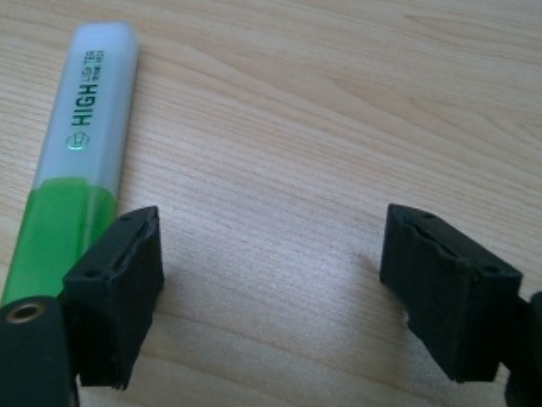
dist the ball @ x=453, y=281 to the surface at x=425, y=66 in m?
no ball in view
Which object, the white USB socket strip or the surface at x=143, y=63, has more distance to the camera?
white USB socket strip not found
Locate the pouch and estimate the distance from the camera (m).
not visible
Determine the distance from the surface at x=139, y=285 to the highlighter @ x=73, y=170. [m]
0.053 m
